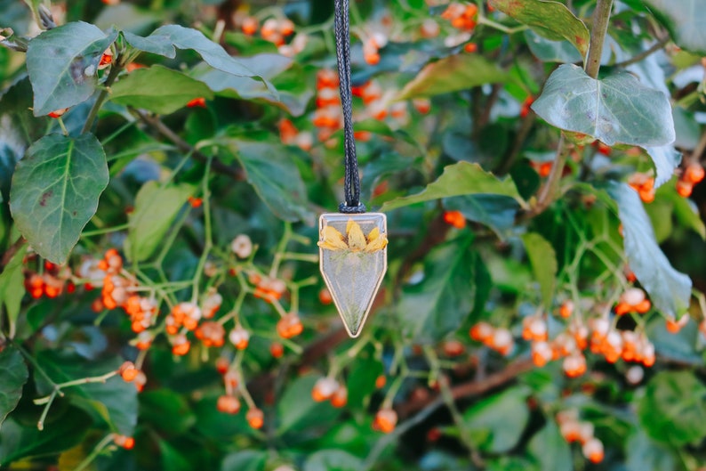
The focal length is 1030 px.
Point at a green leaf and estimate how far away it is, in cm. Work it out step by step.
Pixel: (195, 43)
Opposite edges: (125, 32), (271, 84)
Span in the image = sqrt((271 - 125)^2 + (84 - 32)^2) = 155 px
Actual span ≈ 5.3 cm
Depth = focal length * actual span / span in the image = 1030 * 5.3 / 155 = 35.2 cm
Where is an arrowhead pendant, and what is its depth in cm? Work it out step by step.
Pixel: (353, 263)
Opposite edges: (352, 215), (354, 337)
Span in the image = sqrt((354 - 352)^2 + (337 - 215)^2) = 122 px
Actual span ≈ 4.3 cm
Depth = focal length * actual span / span in the image = 1030 * 4.3 / 122 = 36.3 cm
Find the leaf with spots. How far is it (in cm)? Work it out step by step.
Pixel: (606, 107)
Opposite edges: (542, 93), (672, 125)
Span in the image = sqrt((672 - 542)^2 + (125 - 93)^2) = 134 px
Actual span ≈ 4.4 cm
Depth = focal length * actual span / span in the image = 1030 * 4.4 / 134 = 33.8 cm
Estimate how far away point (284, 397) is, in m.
0.55
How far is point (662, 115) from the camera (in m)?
0.34
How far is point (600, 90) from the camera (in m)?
0.35
